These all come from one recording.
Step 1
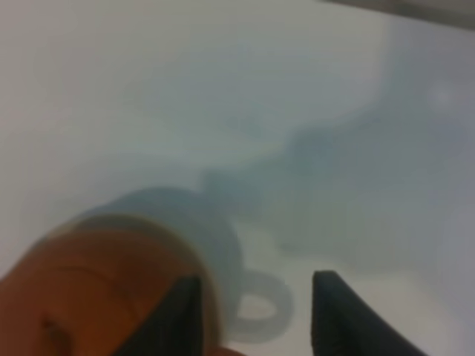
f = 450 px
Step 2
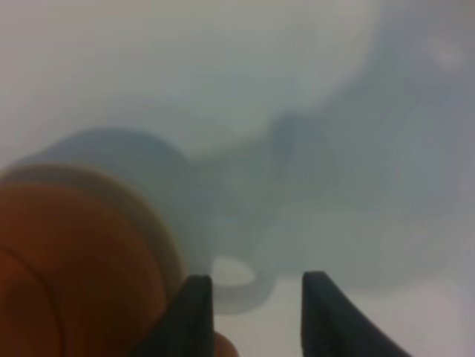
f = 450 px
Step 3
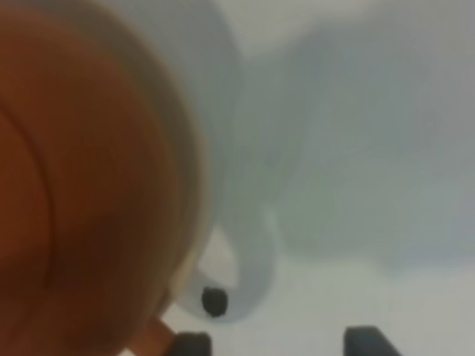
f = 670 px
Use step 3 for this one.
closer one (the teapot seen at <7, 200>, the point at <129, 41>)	the teapot seen at <7, 200>
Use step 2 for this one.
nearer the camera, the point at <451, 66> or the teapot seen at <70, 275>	the teapot seen at <70, 275>
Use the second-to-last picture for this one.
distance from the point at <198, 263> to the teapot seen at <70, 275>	0.060 m
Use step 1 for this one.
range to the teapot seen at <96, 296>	0.160 m
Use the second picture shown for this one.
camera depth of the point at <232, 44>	0.184 m
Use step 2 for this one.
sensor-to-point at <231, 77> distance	0.183 m
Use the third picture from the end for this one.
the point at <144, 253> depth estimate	0.182 m
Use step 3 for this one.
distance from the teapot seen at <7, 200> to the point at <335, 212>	0.093 m
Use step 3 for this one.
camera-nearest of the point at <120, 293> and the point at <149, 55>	the point at <120, 293>
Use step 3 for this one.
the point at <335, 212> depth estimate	0.182 m
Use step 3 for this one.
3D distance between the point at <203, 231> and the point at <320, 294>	0.038 m
